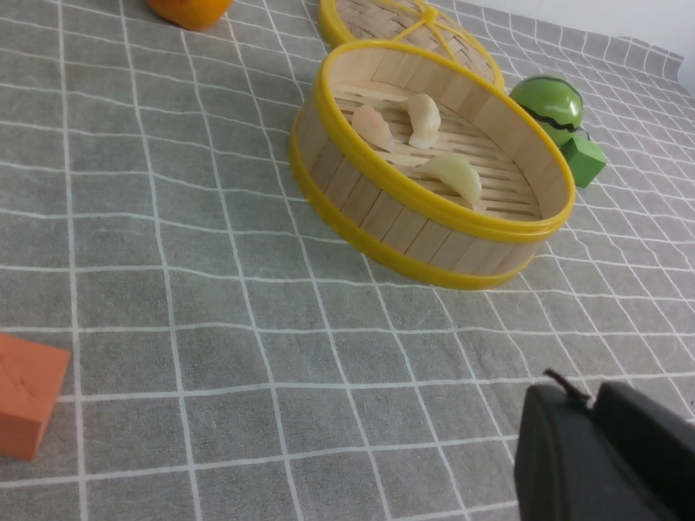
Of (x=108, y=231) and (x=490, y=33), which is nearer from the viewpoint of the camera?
(x=108, y=231)

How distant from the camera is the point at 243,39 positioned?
597 millimetres

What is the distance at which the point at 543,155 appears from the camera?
1.827 feet

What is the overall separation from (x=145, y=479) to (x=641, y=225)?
0.603 meters

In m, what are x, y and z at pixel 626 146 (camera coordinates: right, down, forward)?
(0.358, -0.147, 0.858)

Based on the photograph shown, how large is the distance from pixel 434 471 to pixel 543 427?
0.928ft

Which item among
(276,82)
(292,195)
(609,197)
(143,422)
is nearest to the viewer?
(143,422)

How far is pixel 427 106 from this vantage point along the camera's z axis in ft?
1.760

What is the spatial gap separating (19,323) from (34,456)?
0.071m

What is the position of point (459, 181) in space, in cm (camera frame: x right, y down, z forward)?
(8.3, -5.8, 49.0)

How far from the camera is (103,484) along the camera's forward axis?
0.280m

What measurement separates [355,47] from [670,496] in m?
0.488

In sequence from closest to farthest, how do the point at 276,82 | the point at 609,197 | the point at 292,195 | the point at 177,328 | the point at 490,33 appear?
1. the point at 177,328
2. the point at 292,195
3. the point at 276,82
4. the point at 609,197
5. the point at 490,33

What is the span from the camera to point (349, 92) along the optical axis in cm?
55.2

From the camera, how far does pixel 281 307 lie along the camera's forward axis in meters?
0.398

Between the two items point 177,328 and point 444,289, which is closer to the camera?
point 177,328

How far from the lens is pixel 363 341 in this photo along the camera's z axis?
0.409 meters

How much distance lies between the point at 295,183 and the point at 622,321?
306mm

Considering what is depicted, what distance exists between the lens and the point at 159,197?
41.1 cm

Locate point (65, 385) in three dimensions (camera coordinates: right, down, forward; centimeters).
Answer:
(-13.2, 5.8, 30.2)

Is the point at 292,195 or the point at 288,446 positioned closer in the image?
the point at 288,446

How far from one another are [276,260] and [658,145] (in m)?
0.701

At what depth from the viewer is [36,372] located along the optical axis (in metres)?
0.264
